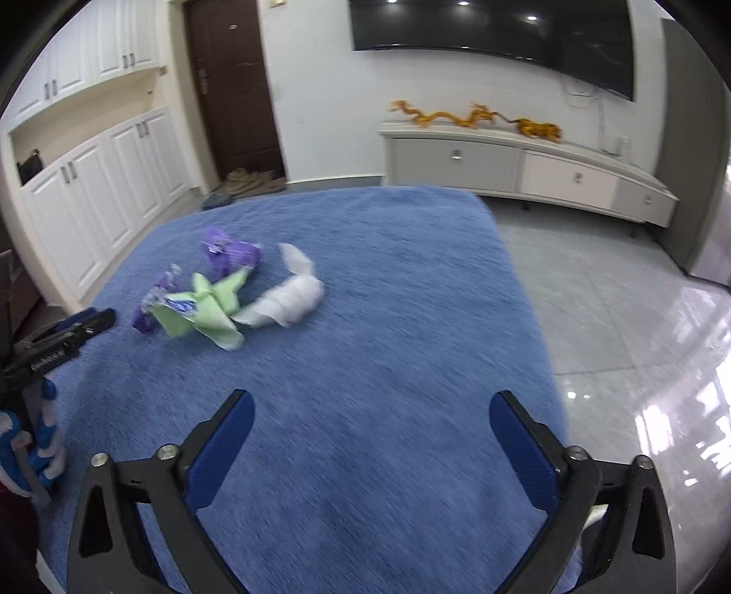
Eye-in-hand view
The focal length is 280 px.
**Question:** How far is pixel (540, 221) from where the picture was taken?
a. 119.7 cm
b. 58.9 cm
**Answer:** a. 119.7 cm

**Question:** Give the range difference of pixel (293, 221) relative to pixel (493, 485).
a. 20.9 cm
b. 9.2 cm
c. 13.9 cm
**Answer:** a. 20.9 cm

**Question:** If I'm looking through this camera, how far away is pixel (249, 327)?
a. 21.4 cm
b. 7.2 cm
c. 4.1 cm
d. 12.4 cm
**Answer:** a. 21.4 cm

